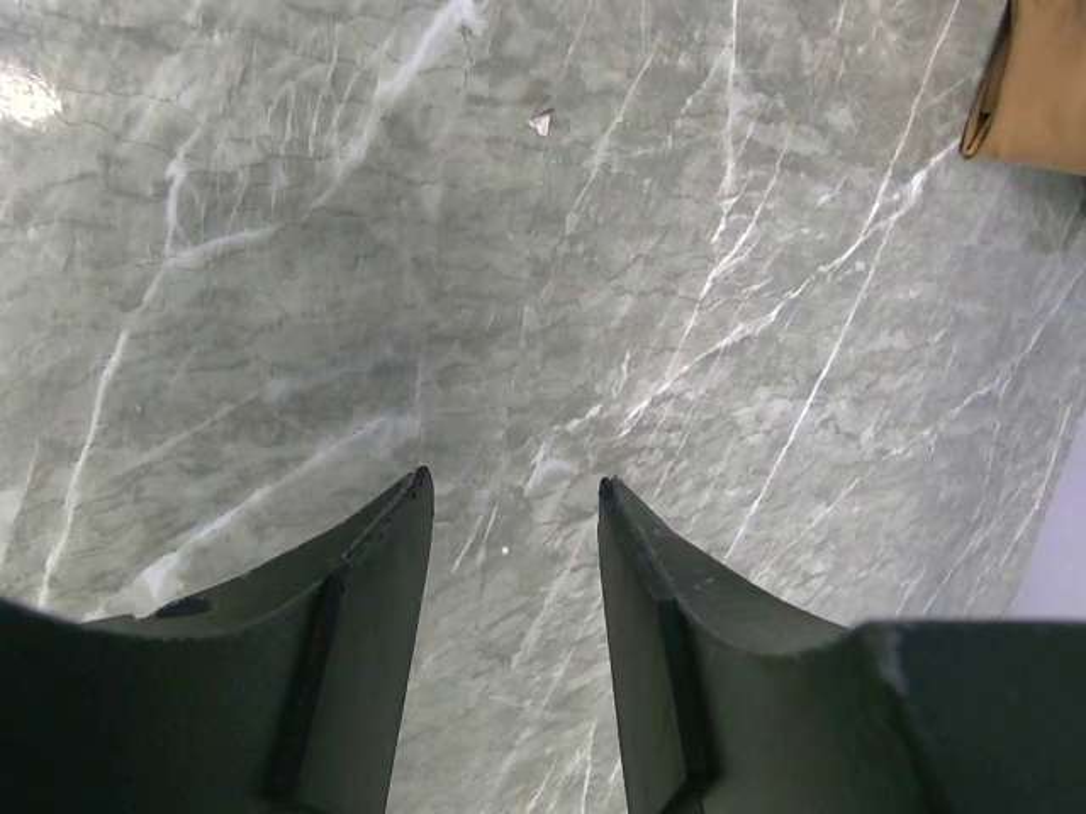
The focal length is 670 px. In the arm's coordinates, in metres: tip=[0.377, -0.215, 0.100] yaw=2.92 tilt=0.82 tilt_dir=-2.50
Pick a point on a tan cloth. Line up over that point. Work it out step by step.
Tan cloth: at (1027, 117)
Where the gripper would land: (375, 401)
Offset right in the image ≈ 0.341 m
Offset up in the image ≈ 0.109 m
Image right, in the arm's axes = (cos(yaw), sin(yaw)) = (cos(2.92), sin(2.92)) = (-0.976, 0.220)
Image up, in the arm's axes = (-sin(yaw), cos(yaw)) = (-0.220, -0.976)
Move = offset right · image right + offset up · image up = 0.341 · (-0.976, 0.220) + 0.109 · (-0.220, -0.976) = (-0.357, -0.031) m
Target = tip + move = (0.377, -0.215) + (-0.357, -0.031) = (0.020, -0.246) m
Length of the move = √((-0.357)² + (-0.031)²) = 0.358 m
Lined up before moving (within 0.02 m)? 0.358 ≥ 0.02, so no
